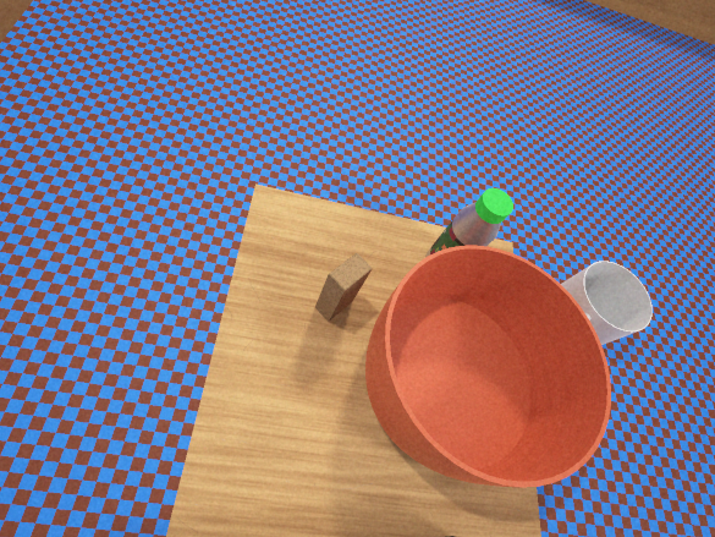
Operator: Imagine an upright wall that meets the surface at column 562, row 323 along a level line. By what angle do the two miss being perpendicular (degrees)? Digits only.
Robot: 88
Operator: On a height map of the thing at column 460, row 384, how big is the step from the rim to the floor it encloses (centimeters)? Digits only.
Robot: 8.8
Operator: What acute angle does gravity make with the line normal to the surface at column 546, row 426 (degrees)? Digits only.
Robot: 81
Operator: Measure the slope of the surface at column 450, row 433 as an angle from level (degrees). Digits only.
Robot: 0
